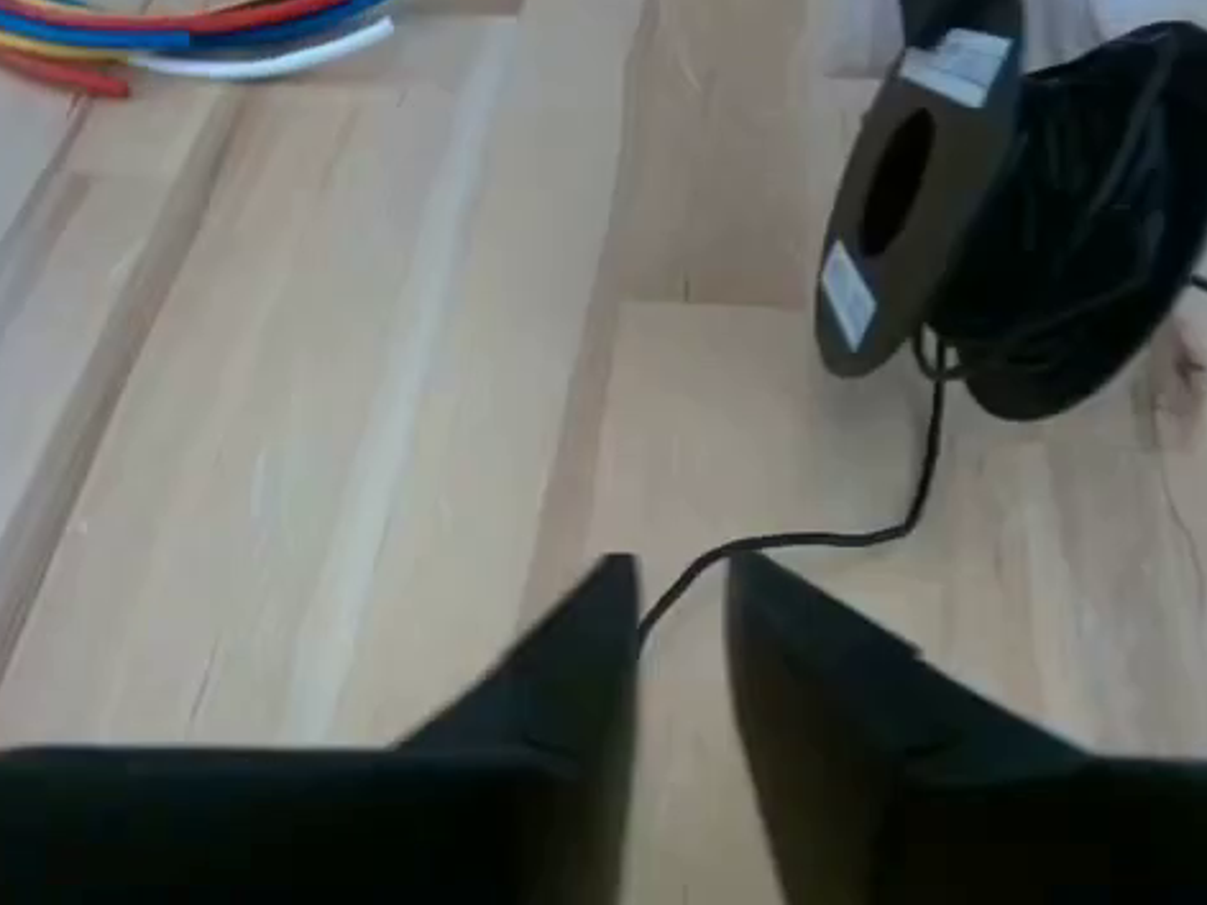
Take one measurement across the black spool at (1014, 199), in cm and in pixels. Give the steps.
Actual size ~ 6.0 cm
Edge pixels: (852, 157), (1203, 249)
Size in pixels = sqrt((1203 - 852)**2 + (249 - 157)**2) = 363 px
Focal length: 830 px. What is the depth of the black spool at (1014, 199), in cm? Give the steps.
Distance from the camera = focal length * actual size / size in pixels = 830 * 6.0 / 363 = 13.7 cm
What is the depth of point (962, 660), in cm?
15.6
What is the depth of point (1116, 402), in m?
0.18
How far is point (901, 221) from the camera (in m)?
0.14
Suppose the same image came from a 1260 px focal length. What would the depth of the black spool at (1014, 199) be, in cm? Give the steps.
Distance from the camera = focal length * actual size / size in pixels = 1260 * 6.0 / 363 = 20.8 cm
